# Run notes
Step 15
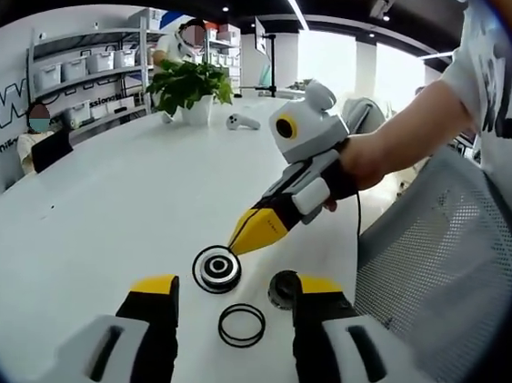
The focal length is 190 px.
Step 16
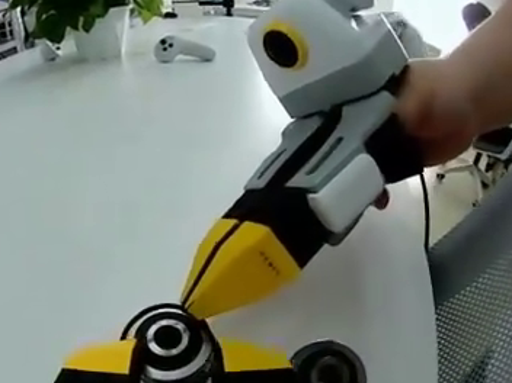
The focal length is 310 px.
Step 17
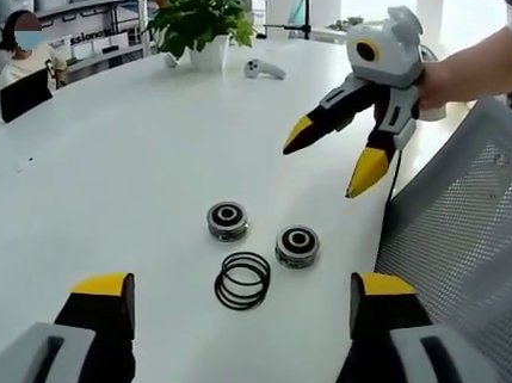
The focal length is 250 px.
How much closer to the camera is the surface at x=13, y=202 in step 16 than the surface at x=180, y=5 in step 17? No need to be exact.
17 inches
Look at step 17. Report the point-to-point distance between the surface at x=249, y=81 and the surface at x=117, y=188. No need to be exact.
21 inches
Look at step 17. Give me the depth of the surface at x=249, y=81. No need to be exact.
28 inches
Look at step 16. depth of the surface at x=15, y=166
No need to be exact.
10 inches
